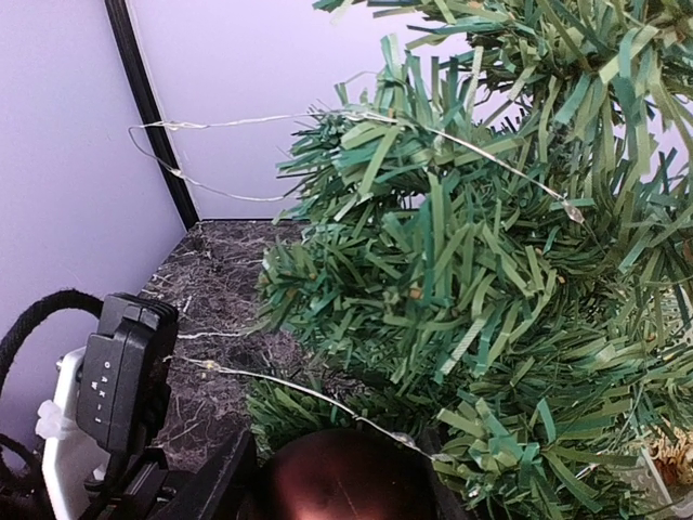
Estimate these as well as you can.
Measure how far the red bauble is from the gripper's fingertips. I need it in centimetres. A rough figure will do.

2 cm

